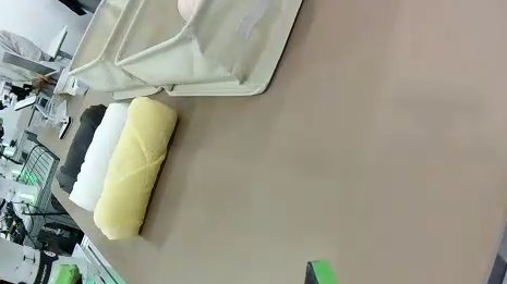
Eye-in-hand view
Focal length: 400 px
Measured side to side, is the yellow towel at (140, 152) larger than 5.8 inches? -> Nope.
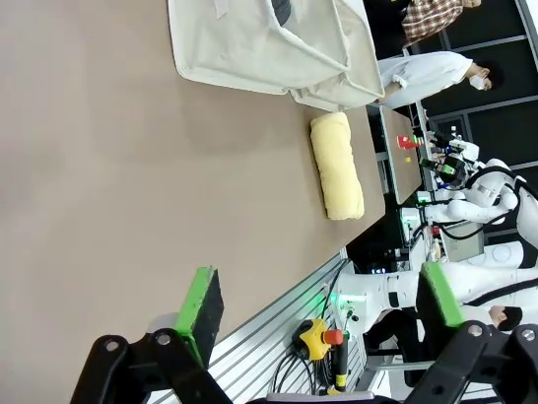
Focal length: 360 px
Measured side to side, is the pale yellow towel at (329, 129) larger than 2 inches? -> Yep.
